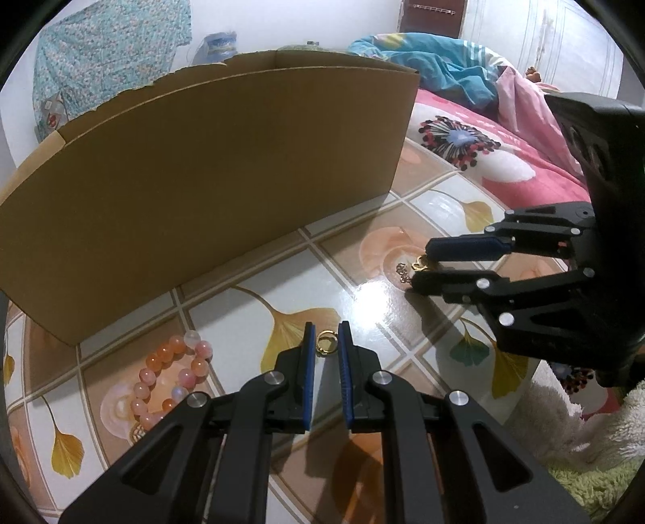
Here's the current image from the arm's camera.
**Estimate depth: the spot at (412, 309). Round it. Don't use digits.**
fourteen centimetres

**How much further from the camera does the spot at (450, 245) appear to be than the spot at (206, 370)? Round it. Don't use digits.**
four centimetres

**For this image, determine the depth of the spot at (359, 253). Round it. Don't use digits.**
seventeen centimetres

**Tell which is farther away: the spot at (478, 257) or the spot at (202, 344).**
the spot at (478, 257)

**What distance is the spot at (352, 256) from the camera at? Round it. Don't use digits.**
sixteen centimetres

